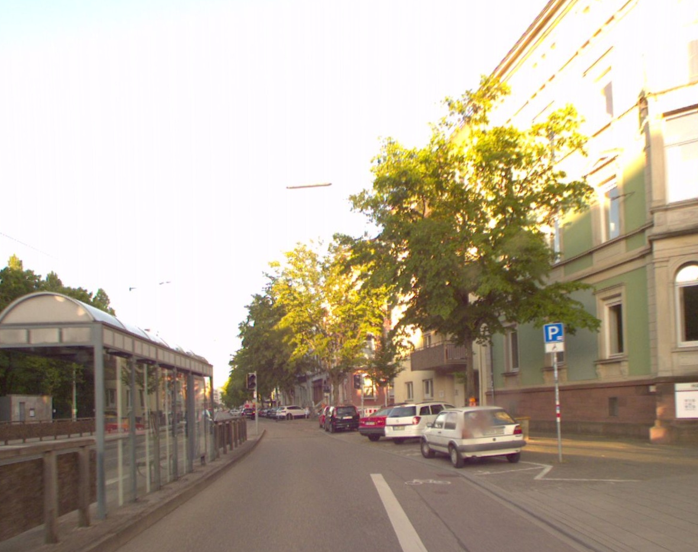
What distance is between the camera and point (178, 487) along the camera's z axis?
31.6ft

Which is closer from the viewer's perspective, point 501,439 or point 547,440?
point 501,439

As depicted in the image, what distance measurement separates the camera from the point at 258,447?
21.8 meters

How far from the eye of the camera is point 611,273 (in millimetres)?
19815

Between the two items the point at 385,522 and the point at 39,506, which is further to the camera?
the point at 385,522

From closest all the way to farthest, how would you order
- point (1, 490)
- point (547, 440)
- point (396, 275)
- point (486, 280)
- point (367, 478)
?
point (1, 490)
point (367, 478)
point (486, 280)
point (547, 440)
point (396, 275)

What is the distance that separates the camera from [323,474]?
12617 mm

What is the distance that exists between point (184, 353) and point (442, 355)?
19236 millimetres

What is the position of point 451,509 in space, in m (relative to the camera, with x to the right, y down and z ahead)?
(1.49, 3.30, 7.89)

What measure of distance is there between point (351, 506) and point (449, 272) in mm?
9575

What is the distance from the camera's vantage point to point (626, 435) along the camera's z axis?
17935mm

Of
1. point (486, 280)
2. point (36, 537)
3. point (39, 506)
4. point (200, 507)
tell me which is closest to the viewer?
point (39, 506)

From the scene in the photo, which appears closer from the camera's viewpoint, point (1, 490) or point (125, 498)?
point (1, 490)

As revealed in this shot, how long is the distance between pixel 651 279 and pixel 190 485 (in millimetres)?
14812

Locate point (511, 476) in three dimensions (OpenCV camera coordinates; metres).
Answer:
(3.34, 4.02, 11.29)

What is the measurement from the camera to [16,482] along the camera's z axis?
516cm

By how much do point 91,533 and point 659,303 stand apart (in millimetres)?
15521

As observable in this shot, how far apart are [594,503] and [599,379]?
12983mm

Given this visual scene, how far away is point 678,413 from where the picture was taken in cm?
1535

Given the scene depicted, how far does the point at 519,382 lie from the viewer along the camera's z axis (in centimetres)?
2497

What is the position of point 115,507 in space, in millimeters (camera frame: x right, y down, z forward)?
(-3399, 3272, 7768)

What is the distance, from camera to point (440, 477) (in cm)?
1176

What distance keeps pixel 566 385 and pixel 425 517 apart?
627 inches
